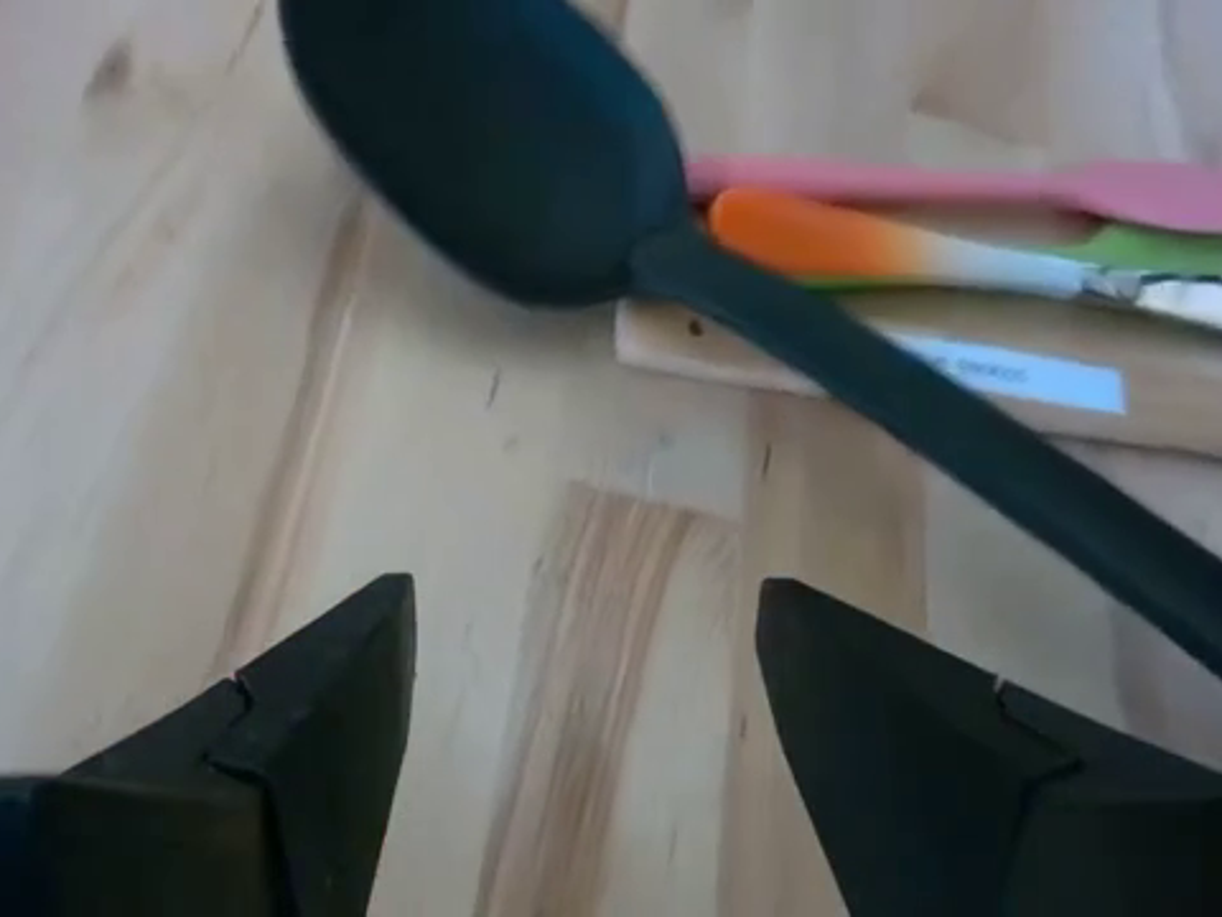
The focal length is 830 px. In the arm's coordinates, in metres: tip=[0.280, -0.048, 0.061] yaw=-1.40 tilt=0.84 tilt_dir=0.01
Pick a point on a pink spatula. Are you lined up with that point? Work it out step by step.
Pink spatula: at (1174, 194)
Going straight down, the gripper lands at: (516, 701)
Gap right in the picture: about 0.191 m
Gap up in the picture: about 0.148 m
Picture right, in the arm's axes = (cos(yaw), sin(yaw)) = (cos(-1.40), sin(-1.40)) = (0.170, -0.985)
Picture up, in the arm's axes = (-sin(yaw), cos(yaw)) = (0.985, 0.170)
Move = gap right * picture right + gap up * picture up = 0.191 * (0.170, -0.985) + 0.148 * (0.985, 0.170) = (0.178, -0.163) m
New position = tip + move = (0.280, -0.048) + (0.178, -0.163) = (0.458, -0.211) m
Distance to move = sqrt(0.178^2 + (-0.163)^2) = 0.241 m
Lined up (within 0.02 m)? 0.241 >= 0.02, so no
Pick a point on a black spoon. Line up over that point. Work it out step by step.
Black spoon: at (490, 110)
Going straight down, the gripper lands at: (516, 701)
Gap right in the picture: about -0.013 m
Gap up in the picture: about 0.118 m
Picture right, in the arm's axes = (cos(yaw), sin(yaw)) = (cos(-1.40), sin(-1.40)) = (0.170, -0.985)
Picture up, in the arm's axes = (-sin(yaw), cos(yaw)) = (0.985, 0.170)
Move = gap right * picture right + gap up * picture up = -0.013 * (0.170, -0.985) + 0.118 * (0.985, 0.170) = (0.114, 0.033) m
New position = tip + move = (0.280, -0.048) + (0.114, 0.033) = (0.394, -0.015) m
Distance to move = sqrt(0.114^2 + 0.033^2) = 0.119 m
Lined up to begin with (within 0.02 m)? 0.119 >= 0.02, so no
